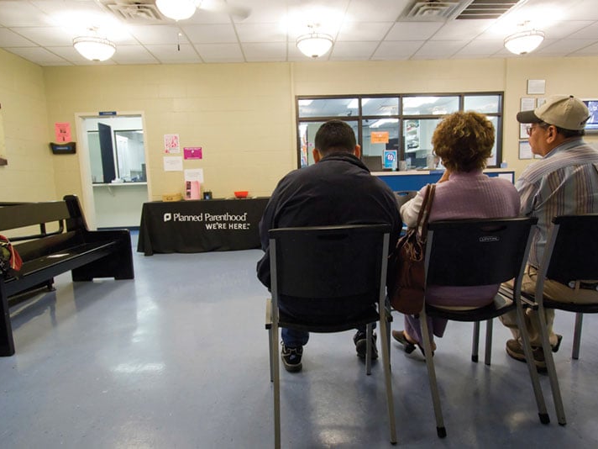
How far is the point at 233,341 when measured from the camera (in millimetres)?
2163

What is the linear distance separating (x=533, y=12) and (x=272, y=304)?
16.6 feet

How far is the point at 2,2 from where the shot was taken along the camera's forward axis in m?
3.57

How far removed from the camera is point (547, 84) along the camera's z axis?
584cm

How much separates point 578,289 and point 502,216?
1.58ft

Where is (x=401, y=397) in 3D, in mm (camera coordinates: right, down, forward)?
(472, 798, 1556)

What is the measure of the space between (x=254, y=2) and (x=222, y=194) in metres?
3.05

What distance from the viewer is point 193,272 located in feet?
12.7

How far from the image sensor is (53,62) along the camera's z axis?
5.37 m

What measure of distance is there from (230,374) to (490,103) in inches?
261

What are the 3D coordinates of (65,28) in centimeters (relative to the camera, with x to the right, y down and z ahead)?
(-291, -244, 422)

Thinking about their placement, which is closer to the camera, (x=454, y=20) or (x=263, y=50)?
(x=454, y=20)

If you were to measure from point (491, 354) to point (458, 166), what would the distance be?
1166 mm

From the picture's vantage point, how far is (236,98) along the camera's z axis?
579 cm

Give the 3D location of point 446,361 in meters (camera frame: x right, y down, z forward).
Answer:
(0.81, 0.75, 1.85)

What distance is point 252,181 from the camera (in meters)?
5.96

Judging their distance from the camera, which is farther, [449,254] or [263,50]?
[263,50]

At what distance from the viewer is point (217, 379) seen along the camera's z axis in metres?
1.75

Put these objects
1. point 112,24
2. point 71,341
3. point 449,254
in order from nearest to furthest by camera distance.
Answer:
1. point 449,254
2. point 71,341
3. point 112,24

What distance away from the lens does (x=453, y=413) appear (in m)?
1.44

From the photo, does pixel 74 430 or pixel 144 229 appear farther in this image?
pixel 144 229

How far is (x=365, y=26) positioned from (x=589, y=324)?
13.4ft

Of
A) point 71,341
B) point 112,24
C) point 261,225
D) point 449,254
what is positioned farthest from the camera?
point 112,24
